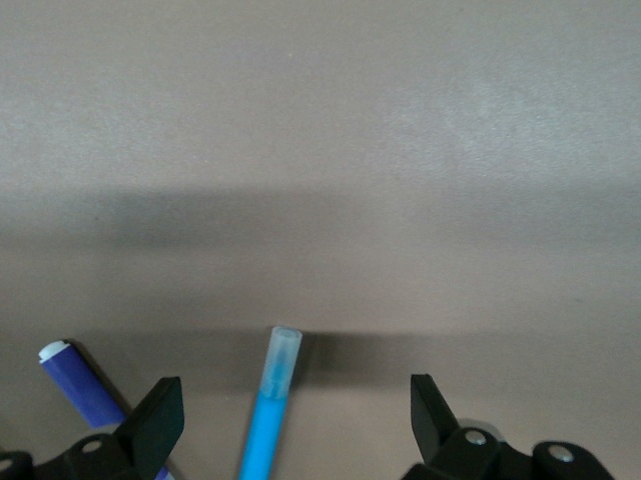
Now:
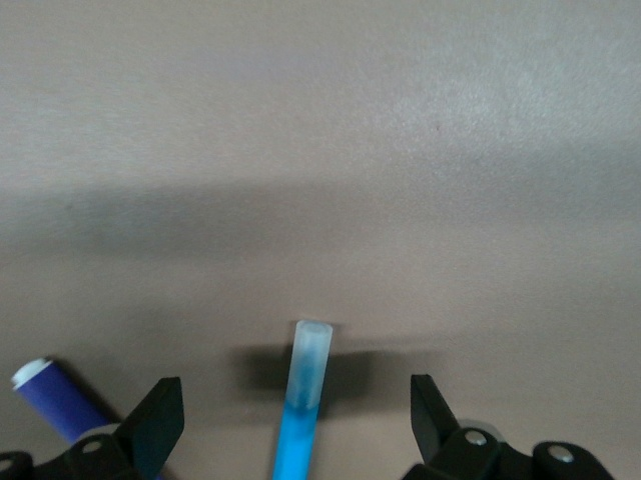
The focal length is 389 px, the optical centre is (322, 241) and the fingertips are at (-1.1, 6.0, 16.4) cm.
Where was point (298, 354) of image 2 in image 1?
[272, 354]
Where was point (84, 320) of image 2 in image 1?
[99, 311]
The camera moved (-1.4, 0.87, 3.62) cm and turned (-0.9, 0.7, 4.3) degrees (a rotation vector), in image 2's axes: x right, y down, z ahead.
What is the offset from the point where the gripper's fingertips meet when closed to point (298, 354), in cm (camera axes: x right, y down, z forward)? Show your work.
Match in image 1: (272, 354)
Lens distortion: small
Without the rotation = (272, 354) rotated by (0.9, -0.7, -4.3) degrees = (276, 351)
Shift in x = 276 − 298 = -22 px
Pixels from centre = 276 − 322 = -46 px
Depth = (focal length × move right − pixels from centre × move ahead) ÷ shift = (389 × (-1.4) − (-46) × 3.62) ÷ (-22) = (-544.6 − (-166.52)) ÷ (-22) = -378.08 ÷ (-22) = 17.2 cm
Right of the camera = (x − centre x) × depth ÷ focal length = (298 − 322) × 17.2 ÷ 389 = -1.1 cm
Down from the camera = (y − centre y) × depth ÷ focal length = (354 − 241) × 17.2 ÷ 389 = 5.0 cm
From the fingertips = (right, down, depth) − fingertips = (-1.1, 5.0, 17.2) − (-1.1, 6.0, 16.4) = (0.0, -1.0, 0.8) cm
Between the fingers? maybe
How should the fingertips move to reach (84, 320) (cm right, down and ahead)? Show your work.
Match in image 1: (99, 311)
Lens distortion: small
Without the rotation = (99, 311) rotated by (0.9, -0.7, -4.3) degrees = (99, 322)
Shift in x = 99 − 84 = 15 px
Pixels from centre = 99 − 322 = -223 px
Depth = (focal length × move right − pixels from centre × move ahead) ÷ shift = (389 × (-1.4) − (-223) × 3.62) ÷ 15 = (-544.6 − (-807.26)) ÷ 15 = 262.66 ÷ 15 = 17.5 cm
Right of the camera = (x − centre x) × depth ÷ focal length = (84 − 322) × 17.5 ÷ 389 = -10.7 cm
Down from the camera = (y − centre y) × depth ÷ focal length = (320 − 241) × 17.5 ÷ 389 = 3.6 cm
From the fingertips = (right, down, depth) − fingertips = (-10.7, 3.6, 17.5) − (-1.1, 6.0, 16.4) = (-9.6, -2.4, 1.1) cm
Between the fingers? no
